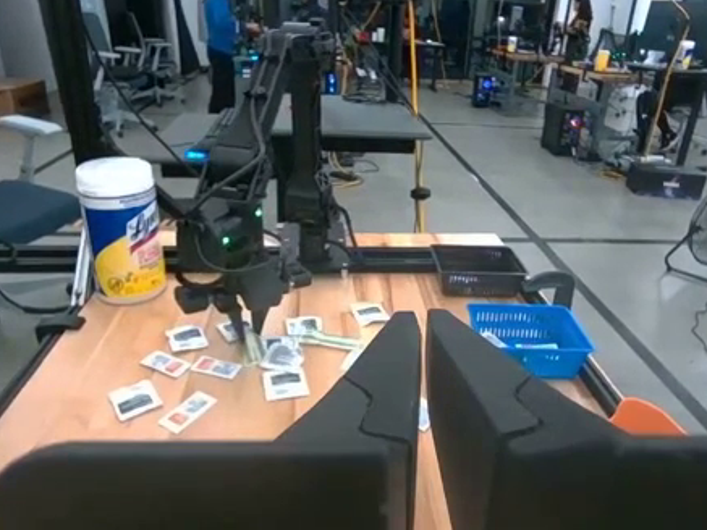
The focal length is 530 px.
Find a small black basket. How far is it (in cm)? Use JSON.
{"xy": [481, 270], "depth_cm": 97.3}
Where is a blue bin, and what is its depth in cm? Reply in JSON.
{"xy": [520, 322], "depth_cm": 78.1}
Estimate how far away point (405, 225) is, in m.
3.325
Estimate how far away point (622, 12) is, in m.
5.400
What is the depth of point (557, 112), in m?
5.153
